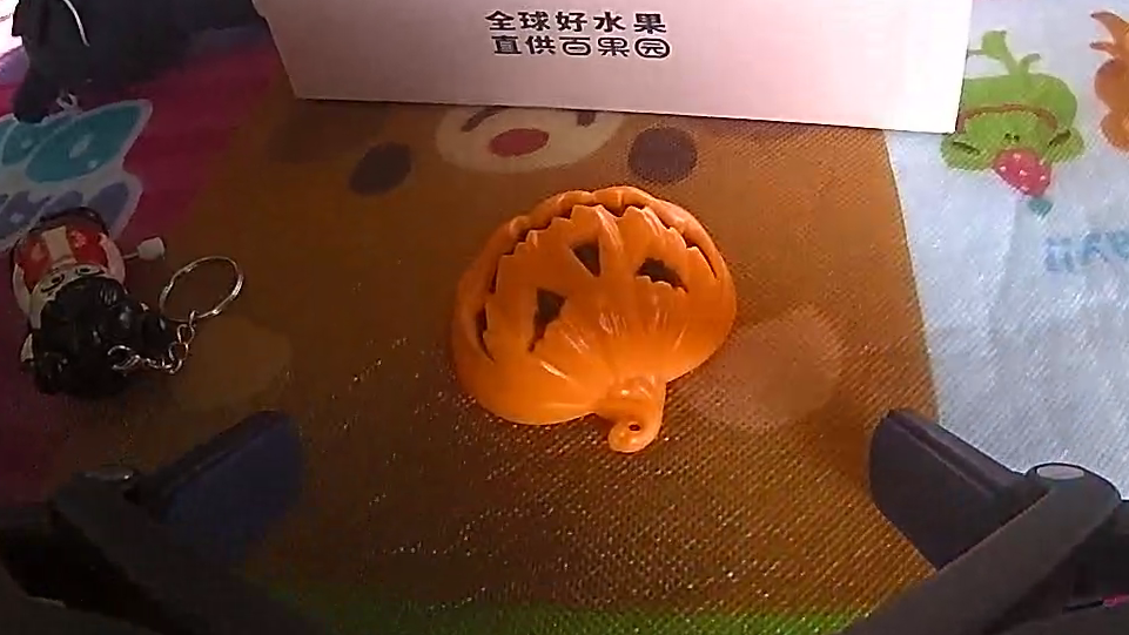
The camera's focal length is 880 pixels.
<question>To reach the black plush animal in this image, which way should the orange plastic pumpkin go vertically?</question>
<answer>Up</answer>
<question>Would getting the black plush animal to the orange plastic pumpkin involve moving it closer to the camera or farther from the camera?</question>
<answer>Closer</answer>
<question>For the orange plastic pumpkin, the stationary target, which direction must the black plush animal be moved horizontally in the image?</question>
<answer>Right</answer>
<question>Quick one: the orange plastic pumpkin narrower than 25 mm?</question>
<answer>Nope</answer>
